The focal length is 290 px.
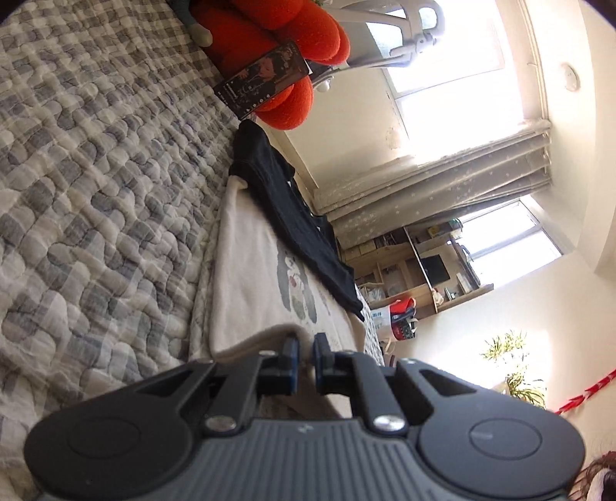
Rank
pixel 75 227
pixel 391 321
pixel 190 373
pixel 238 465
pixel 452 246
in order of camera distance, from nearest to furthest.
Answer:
pixel 238 465, pixel 190 373, pixel 75 227, pixel 391 321, pixel 452 246

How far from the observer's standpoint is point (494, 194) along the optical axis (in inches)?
95.22

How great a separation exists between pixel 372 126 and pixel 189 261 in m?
2.439

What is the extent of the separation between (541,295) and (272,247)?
2.550 meters

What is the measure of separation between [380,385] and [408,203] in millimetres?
2624

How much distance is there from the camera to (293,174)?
47.4 cm

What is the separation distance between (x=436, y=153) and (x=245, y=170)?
2.370 metres

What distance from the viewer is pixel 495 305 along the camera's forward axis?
2033 mm

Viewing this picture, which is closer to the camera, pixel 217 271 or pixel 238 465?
pixel 238 465

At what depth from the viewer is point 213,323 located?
0.607ft

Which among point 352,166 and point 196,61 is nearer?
point 196,61

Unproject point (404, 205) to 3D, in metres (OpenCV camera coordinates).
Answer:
(0.915, -0.598, 2.475)

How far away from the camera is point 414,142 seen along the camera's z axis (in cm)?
229.2

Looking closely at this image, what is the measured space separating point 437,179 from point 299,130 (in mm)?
1296

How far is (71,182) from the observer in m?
0.125

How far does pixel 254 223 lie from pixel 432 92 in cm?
247.5

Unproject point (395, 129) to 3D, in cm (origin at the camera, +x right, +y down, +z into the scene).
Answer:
(79.8, -124.5, 221.8)

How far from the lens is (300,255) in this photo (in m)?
0.405

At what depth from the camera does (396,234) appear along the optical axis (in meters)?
2.759

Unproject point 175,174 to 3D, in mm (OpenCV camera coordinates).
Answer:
(-112, -85, 224)

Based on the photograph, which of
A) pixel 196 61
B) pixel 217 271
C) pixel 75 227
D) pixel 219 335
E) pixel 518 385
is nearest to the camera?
pixel 75 227

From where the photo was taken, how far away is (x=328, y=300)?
45.6cm

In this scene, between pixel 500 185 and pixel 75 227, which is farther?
pixel 500 185
